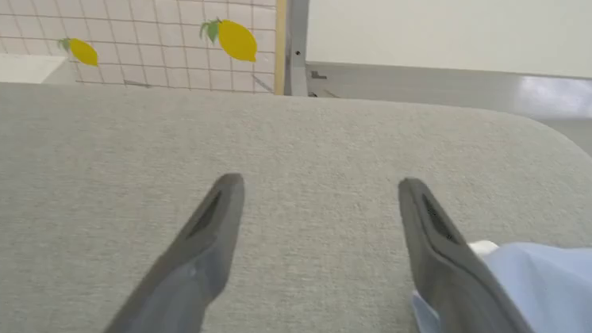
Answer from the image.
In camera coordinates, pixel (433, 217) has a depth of 9.5 centimeters.
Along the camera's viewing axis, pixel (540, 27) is 98.0 centimeters out.
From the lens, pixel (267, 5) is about 79.2 centimeters away.
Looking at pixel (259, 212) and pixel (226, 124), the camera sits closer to pixel (259, 212).
